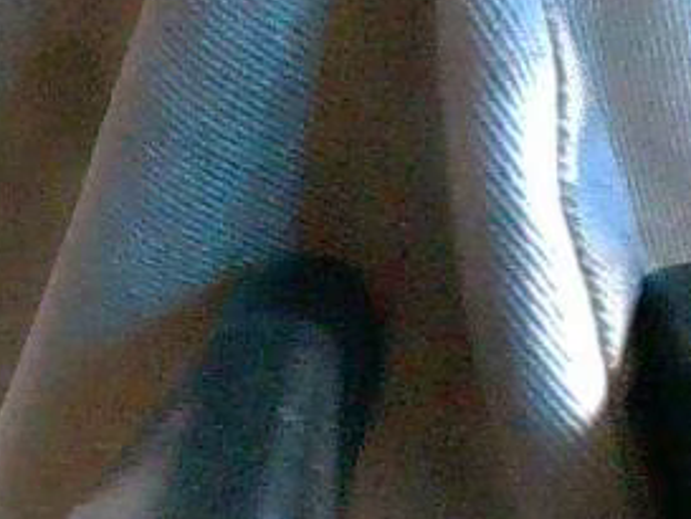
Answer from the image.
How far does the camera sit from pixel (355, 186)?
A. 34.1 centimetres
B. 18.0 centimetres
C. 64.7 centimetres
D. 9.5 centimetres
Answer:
D. 9.5 centimetres
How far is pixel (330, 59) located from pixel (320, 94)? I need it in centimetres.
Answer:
0.3 centimetres.
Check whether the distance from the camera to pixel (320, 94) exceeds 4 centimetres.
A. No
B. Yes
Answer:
B. Yes
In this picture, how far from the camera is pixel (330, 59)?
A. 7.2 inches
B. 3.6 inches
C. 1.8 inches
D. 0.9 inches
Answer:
B. 3.6 inches
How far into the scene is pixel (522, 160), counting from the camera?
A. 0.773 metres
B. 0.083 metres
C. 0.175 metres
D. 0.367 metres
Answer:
B. 0.083 metres
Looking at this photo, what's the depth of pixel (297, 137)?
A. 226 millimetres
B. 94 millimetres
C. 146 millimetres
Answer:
B. 94 millimetres
